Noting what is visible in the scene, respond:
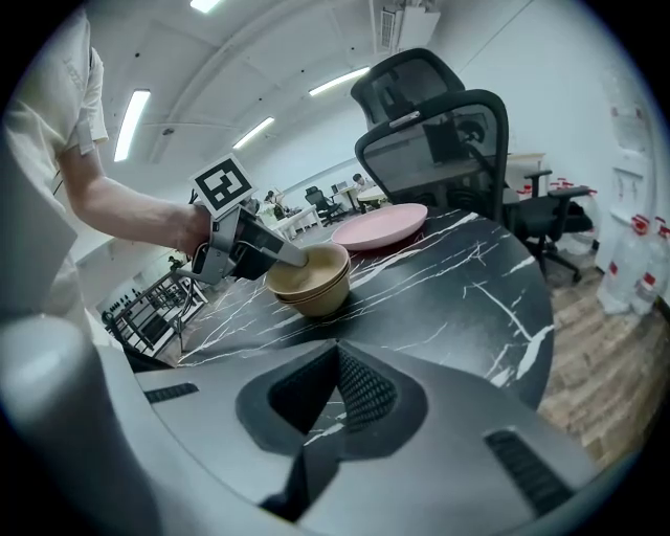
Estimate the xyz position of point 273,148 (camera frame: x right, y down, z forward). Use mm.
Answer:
(-1823, -3375, 3785)

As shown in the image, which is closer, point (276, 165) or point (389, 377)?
point (389, 377)

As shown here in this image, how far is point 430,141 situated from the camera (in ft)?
1.13

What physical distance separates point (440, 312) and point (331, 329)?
12.6 cm

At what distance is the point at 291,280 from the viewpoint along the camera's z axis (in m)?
0.24

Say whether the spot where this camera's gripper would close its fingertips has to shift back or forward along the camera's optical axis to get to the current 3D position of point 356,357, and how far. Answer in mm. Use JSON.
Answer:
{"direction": "back", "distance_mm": 24}

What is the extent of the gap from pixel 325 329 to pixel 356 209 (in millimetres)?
4342

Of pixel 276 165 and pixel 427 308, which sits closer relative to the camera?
pixel 427 308

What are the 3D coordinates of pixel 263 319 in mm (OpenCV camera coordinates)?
(-133, 99, 263)

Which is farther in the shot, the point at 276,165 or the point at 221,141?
the point at 276,165

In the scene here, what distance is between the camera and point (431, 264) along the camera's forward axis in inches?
8.44

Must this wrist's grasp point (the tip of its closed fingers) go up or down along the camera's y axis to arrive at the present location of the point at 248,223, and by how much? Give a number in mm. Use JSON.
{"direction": "up", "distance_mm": 106}

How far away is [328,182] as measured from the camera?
416.7 centimetres

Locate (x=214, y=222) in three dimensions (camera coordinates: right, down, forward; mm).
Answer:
(-139, -48, 150)

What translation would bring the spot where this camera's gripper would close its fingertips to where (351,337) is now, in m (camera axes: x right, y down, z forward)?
(0.023, 0.028, 0.059)

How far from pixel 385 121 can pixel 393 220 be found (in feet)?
1.00

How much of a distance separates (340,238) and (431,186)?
1.260 feet

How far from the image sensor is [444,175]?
41.0 cm

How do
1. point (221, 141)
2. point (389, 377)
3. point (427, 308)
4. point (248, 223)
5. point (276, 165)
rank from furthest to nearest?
point (276, 165) → point (221, 141) → point (248, 223) → point (427, 308) → point (389, 377)

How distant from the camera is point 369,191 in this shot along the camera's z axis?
1267 mm

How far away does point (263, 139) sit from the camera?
3650mm

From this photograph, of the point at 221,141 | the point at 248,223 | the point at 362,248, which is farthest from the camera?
the point at 221,141

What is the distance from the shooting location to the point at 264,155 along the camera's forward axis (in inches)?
154.78

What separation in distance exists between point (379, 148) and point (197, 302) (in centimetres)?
426.5

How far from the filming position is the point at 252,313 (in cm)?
29.7

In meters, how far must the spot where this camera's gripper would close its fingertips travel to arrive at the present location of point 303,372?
0.04

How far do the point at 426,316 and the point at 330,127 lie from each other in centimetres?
482.4
